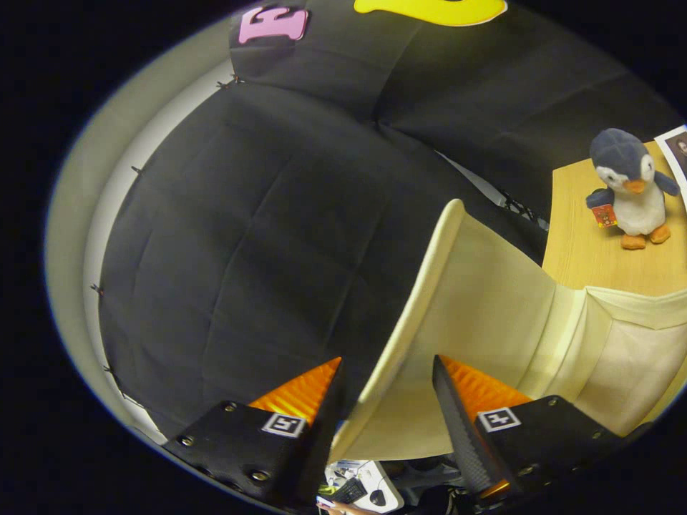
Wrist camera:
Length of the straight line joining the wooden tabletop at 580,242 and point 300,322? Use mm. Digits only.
774
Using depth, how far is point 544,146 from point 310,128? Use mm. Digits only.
781
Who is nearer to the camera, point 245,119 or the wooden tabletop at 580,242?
wooden tabletop at 580,242
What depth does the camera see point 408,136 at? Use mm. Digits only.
778
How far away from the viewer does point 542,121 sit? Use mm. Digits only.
341
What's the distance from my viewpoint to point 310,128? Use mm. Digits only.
735
